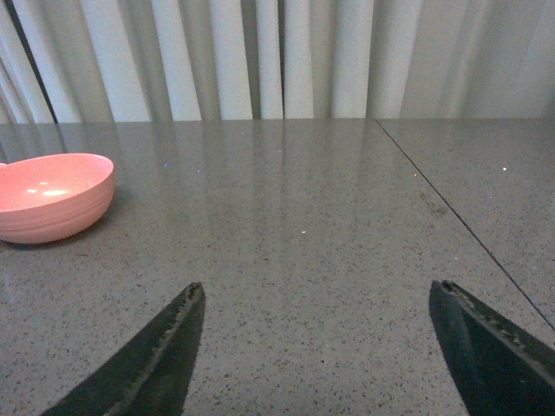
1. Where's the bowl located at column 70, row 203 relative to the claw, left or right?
Pretty sure it's left.
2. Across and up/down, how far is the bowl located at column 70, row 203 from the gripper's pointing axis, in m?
It's 0.189 meters left and 0.073 meters down in the gripper's frame.
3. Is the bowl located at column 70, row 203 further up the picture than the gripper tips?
Yes.
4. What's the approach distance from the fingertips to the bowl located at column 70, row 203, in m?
Estimated 0.185 meters.
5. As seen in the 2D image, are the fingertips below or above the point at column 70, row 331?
In the 2D image, the fingertips are above the point at column 70, row 331.
